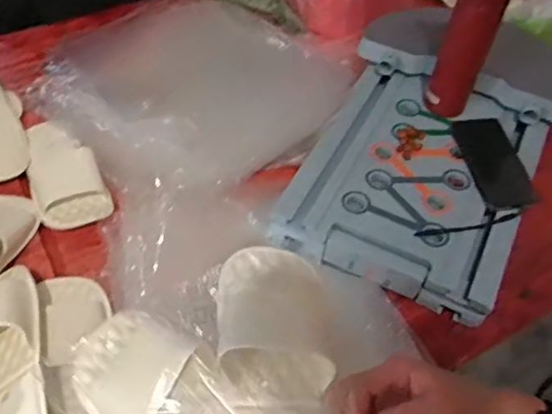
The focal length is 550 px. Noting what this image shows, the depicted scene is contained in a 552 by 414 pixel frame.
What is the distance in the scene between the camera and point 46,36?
110.1cm

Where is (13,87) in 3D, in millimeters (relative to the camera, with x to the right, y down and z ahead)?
(-470, -214, 968)

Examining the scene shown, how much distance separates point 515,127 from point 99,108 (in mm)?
676

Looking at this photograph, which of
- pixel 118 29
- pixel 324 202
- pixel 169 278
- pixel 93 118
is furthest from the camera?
pixel 118 29

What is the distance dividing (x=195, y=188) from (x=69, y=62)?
45.2 centimetres

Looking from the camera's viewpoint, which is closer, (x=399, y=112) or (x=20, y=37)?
(x=399, y=112)

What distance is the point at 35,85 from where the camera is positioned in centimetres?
96.2

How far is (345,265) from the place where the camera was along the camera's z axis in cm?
74.7

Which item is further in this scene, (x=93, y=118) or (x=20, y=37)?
(x=20, y=37)

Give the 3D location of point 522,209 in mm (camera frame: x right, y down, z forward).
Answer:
(342, 4, 777)

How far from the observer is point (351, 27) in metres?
1.135

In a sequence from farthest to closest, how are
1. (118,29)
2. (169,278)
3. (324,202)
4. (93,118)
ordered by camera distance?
(118,29)
(93,118)
(324,202)
(169,278)

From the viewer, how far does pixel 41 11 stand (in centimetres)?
123.5

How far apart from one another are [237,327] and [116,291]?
0.951 feet

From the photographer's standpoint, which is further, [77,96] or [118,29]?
[118,29]

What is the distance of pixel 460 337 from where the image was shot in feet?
2.385

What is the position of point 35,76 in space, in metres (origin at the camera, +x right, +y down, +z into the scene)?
(-0.435, -0.235, 0.981)

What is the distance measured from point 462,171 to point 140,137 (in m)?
0.477

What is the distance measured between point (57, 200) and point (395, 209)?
1.601ft

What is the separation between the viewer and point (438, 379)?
17.61 inches

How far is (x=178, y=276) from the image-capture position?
27.02 inches

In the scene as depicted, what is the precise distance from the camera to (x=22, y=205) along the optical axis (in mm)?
785

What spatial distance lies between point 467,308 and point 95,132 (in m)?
0.602
